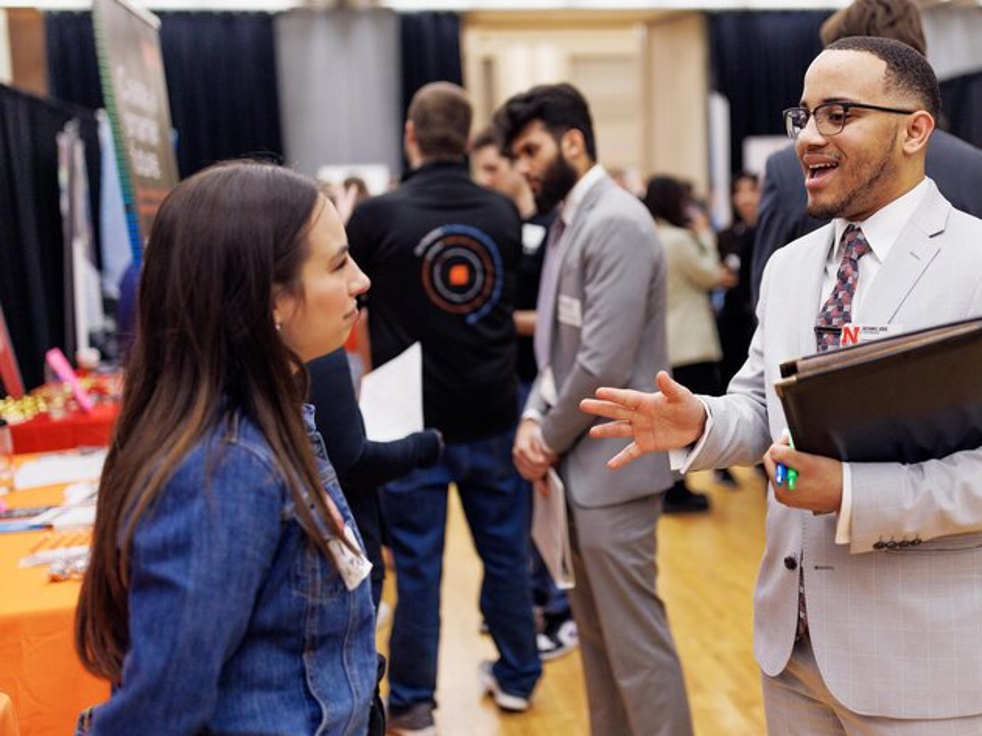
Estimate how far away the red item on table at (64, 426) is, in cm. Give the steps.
Edges: (10, 434), (115, 423)
Real size ≈ 31.2 cm
Size in pixels = √((115 - 10)² + (434 - 423)²) = 106 px
Focal length ≈ 980 px
Distance = focal length × real size / size in pixels = 980 × 31.2 / 106 = 288.5 cm
